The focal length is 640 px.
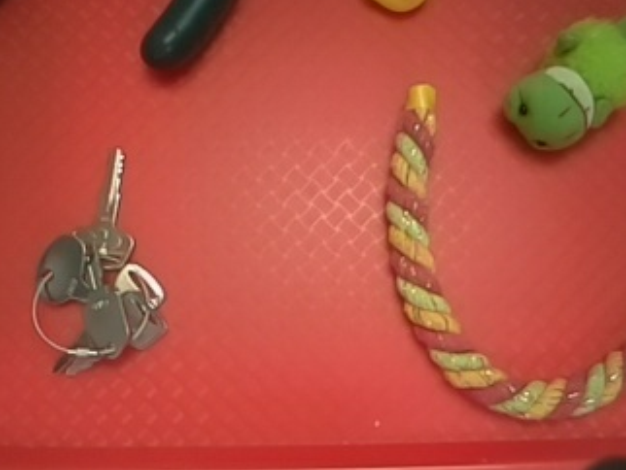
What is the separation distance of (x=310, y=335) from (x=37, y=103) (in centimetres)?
16.4

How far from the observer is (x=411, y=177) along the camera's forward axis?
281mm

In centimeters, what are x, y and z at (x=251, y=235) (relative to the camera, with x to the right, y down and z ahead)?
(-2.7, 0.0, 29.1)

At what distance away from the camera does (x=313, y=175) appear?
297 millimetres

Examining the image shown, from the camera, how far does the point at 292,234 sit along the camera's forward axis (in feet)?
0.956

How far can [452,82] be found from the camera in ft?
1.002

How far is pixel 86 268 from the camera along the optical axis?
285 mm

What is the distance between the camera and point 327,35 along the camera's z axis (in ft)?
1.018

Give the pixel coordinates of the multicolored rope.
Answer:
(430, 290)

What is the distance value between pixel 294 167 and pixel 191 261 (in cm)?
6.2

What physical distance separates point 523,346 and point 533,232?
0.173 ft

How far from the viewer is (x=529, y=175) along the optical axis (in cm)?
29.6

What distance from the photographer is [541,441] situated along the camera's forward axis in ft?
0.878

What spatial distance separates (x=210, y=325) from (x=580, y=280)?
168 millimetres

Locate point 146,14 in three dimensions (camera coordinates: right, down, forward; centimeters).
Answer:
(-7.7, -10.3, 31.4)
